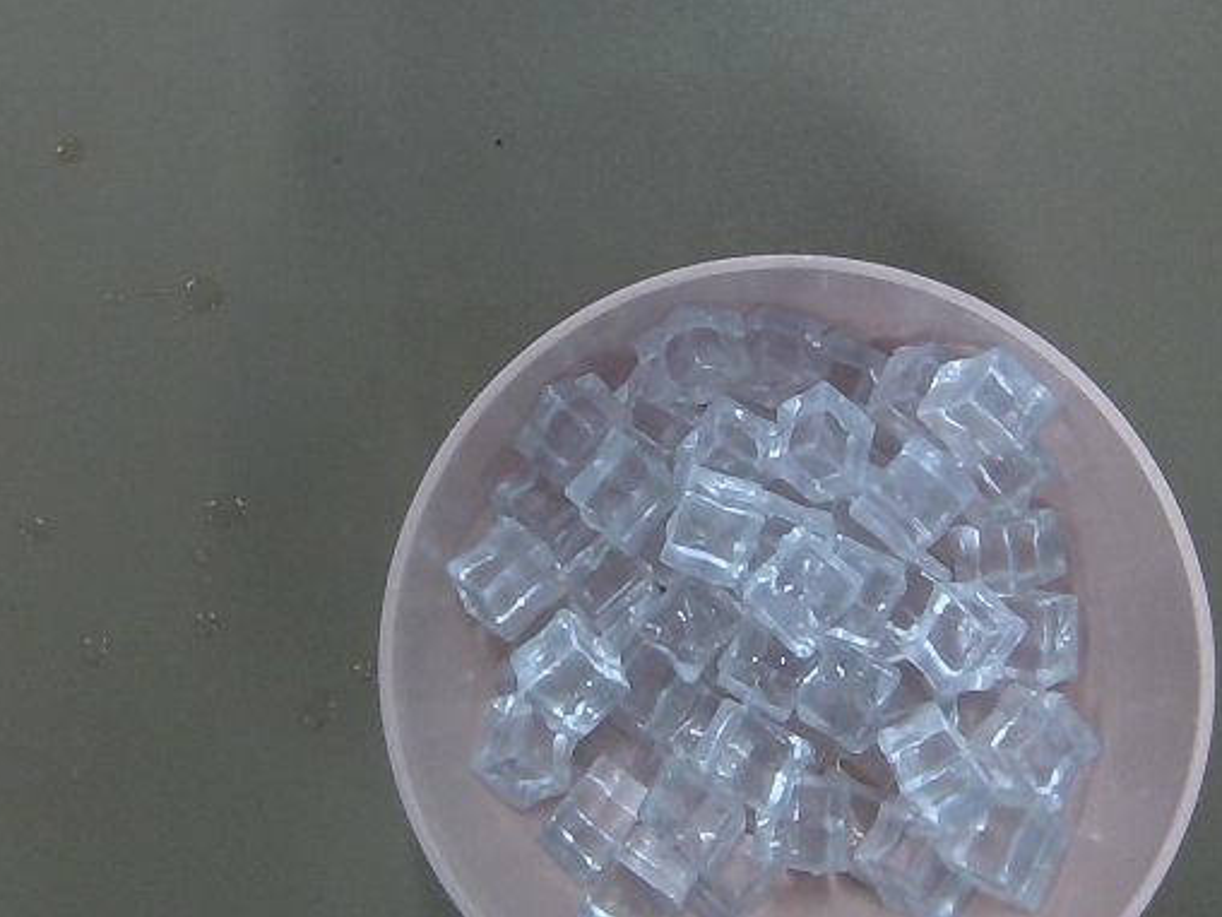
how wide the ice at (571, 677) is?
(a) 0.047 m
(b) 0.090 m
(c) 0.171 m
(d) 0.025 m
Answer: d
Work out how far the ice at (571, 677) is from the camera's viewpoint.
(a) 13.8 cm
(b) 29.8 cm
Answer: b
